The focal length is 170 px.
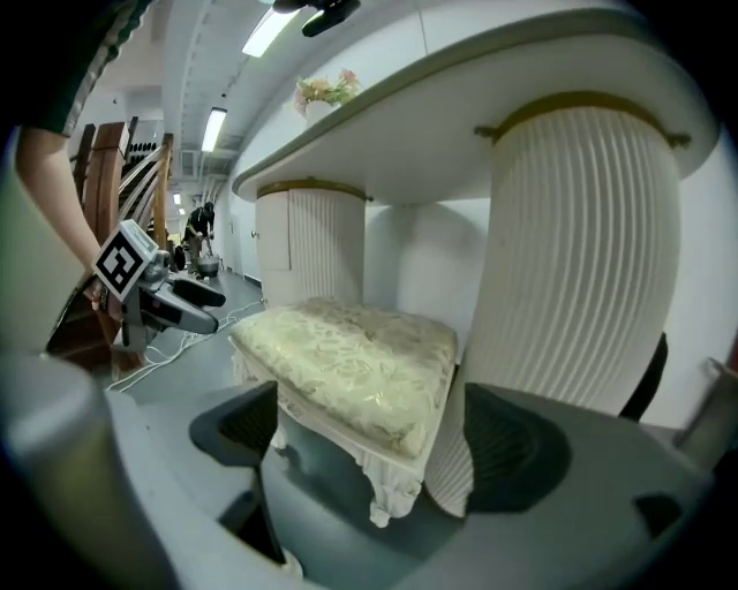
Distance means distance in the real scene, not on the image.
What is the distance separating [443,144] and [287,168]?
0.33 meters

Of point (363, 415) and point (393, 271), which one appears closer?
point (363, 415)

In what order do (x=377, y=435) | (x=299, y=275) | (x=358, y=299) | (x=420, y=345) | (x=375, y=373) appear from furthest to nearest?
(x=358, y=299)
(x=299, y=275)
(x=420, y=345)
(x=375, y=373)
(x=377, y=435)

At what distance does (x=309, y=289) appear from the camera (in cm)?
50.2

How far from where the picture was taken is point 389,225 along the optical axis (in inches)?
29.67

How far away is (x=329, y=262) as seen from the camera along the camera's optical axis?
0.50 meters

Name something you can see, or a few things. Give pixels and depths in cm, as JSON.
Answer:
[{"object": "stool", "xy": [356, 356], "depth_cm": 19.2}]

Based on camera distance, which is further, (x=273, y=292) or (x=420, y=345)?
(x=273, y=292)

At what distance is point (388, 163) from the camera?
317 mm

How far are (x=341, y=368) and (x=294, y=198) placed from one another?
44.4 centimetres

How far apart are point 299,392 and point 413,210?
2.368 feet

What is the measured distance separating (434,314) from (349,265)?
425 mm

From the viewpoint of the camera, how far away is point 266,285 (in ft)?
1.70

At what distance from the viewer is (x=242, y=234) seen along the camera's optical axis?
7.496 ft

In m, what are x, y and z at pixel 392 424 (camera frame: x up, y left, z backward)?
(-0.102, -0.017, -0.119)

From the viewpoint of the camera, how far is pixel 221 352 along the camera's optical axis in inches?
32.33

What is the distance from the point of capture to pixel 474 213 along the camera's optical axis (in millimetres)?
529

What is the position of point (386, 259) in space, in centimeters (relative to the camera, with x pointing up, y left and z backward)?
(16.8, -7.7, -80.6)
